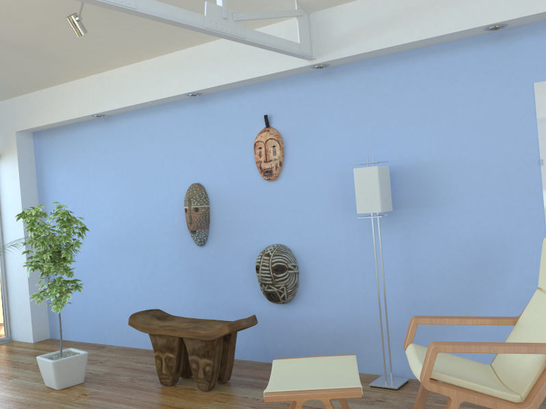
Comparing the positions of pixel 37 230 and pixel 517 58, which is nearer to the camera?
pixel 517 58

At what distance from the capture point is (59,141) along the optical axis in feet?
20.2

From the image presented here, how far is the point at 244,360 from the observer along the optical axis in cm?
494

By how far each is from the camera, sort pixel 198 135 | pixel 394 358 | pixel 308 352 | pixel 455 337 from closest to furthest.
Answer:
pixel 455 337 < pixel 394 358 < pixel 308 352 < pixel 198 135

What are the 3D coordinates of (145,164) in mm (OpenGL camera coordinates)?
(-1151, 361, -5458)

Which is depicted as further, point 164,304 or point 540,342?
point 164,304

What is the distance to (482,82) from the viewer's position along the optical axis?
3734 mm

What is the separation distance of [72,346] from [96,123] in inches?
86.9

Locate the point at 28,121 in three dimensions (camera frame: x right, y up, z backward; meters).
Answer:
(-2.48, 0.84, -6.10)

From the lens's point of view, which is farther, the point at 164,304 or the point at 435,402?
the point at 164,304

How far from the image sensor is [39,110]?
599cm

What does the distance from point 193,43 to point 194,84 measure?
317 mm

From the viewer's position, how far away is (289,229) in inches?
182

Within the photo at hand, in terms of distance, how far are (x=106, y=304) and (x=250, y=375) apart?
201 cm

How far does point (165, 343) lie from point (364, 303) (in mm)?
1460

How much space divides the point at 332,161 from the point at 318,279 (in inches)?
34.7

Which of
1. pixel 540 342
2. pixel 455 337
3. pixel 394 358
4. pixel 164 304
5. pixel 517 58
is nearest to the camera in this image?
pixel 540 342

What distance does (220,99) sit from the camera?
4920 millimetres

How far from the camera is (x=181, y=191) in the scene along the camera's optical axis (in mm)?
5232

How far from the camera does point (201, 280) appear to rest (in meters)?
5.15

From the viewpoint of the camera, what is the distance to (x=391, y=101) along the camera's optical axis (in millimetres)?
4083

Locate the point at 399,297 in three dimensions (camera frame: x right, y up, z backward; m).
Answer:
(0.86, -0.63, -4.14)

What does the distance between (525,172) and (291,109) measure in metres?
1.73
